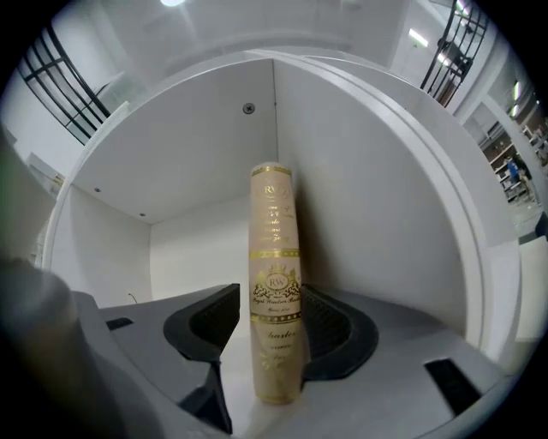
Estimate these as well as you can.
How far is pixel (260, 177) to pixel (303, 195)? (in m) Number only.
0.05
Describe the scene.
A wide-angle wrist view looks into a white, box-like compartment with a tall, slim beige package standing between two black gripper fingers. The package has gold bands and ornate gold printing. Behind the compartment is a bright indoor space with barred windows and ceiling lights.
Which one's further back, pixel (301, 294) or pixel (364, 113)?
pixel (301, 294)
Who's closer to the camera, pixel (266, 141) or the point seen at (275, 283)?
point seen at (275, 283)
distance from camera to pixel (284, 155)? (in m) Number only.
0.16
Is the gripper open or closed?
The gripper is partly open, with its fingers on either side of an object.
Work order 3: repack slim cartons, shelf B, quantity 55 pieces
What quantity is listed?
55 pieces
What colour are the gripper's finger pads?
Black.
